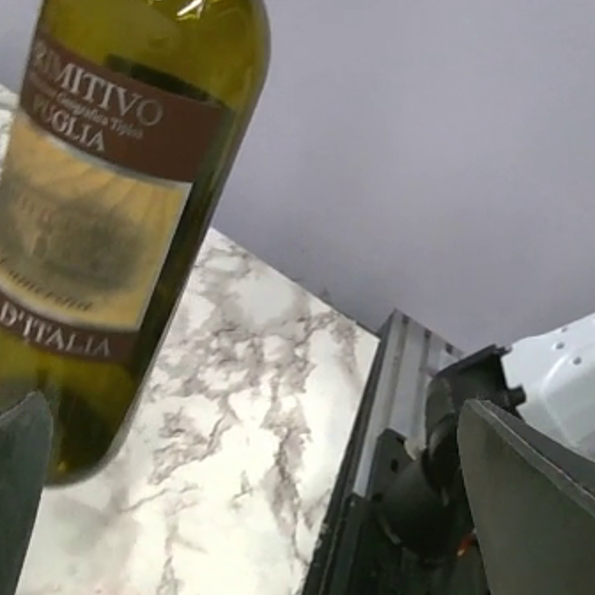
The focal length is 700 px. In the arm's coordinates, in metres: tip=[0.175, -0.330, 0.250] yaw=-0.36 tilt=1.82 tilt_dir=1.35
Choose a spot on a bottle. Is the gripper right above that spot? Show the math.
Bottle: at (149, 50)
Going straight down, the gripper lands: below the picture
Gap right in the picture ≈ -0.054 m
Gap up in the picture ≈ 0.093 m
Picture right, in the arm's axes = (cos(yaw), sin(yaw)) = (cos(-0.36), sin(-0.36)) = (0.936, -0.352)
Picture up, in the arm's axes = (-sin(yaw), cos(yaw)) = (0.352, 0.936)
Move = gap right * picture right + gap up * picture up = -0.054 * (0.936, -0.352) + 0.093 * (0.352, 0.936) = (-0.018, 0.106) m
Target = tip + move = (0.175, -0.330) + (-0.018, 0.106) = (0.157, -0.224) m
Distance to move = sqrt((-0.018)^2 + 0.106^2) = 0.108 m
Lined up (within 0.02 m)? 0.108 >= 0.02, so no
